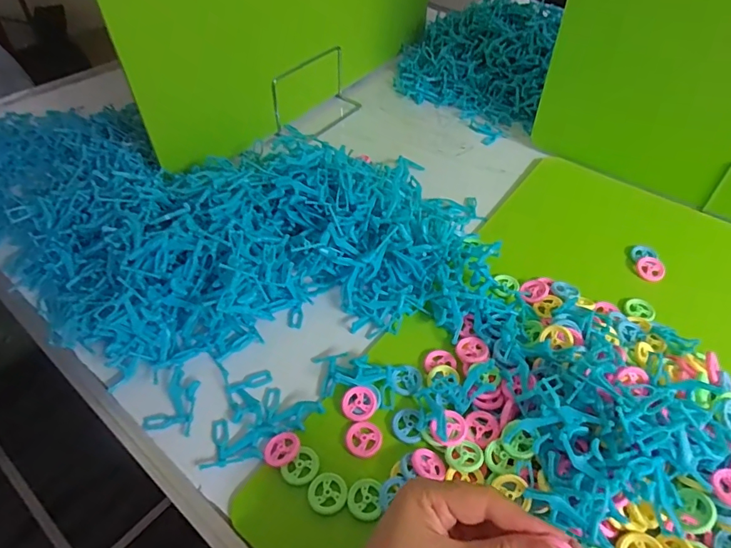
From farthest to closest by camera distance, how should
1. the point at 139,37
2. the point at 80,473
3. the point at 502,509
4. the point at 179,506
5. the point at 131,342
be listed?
1. the point at 80,473
2. the point at 139,37
3. the point at 131,342
4. the point at 179,506
5. the point at 502,509

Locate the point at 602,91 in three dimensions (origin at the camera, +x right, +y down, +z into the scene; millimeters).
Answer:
(350, -270, 693)

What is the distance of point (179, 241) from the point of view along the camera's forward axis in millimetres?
452

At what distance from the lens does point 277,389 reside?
1.413 feet

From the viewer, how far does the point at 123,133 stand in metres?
0.610

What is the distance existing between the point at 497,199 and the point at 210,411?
408 millimetres

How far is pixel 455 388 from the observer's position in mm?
409

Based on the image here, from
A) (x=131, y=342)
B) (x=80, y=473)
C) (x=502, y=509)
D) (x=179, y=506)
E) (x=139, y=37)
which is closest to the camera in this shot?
(x=502, y=509)

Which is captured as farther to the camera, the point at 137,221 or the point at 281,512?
the point at 137,221

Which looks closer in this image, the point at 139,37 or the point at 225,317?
the point at 225,317

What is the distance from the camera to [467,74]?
0.733m

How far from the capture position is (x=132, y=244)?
0.439 metres

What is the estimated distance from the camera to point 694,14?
63.7 centimetres

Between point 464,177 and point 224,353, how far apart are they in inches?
14.64

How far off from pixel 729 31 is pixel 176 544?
111.6 centimetres

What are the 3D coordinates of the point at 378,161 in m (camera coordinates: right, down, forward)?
(0.019, -0.153, 0.648)

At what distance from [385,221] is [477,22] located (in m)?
0.439

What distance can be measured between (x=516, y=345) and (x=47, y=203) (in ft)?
1.550

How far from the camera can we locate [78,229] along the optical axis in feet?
1.575

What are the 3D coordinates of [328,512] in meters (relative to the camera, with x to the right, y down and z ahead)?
(-0.027, 0.177, 0.357)

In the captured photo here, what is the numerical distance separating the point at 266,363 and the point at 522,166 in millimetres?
425

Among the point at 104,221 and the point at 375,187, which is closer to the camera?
the point at 104,221

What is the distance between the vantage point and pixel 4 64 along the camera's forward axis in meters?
1.247
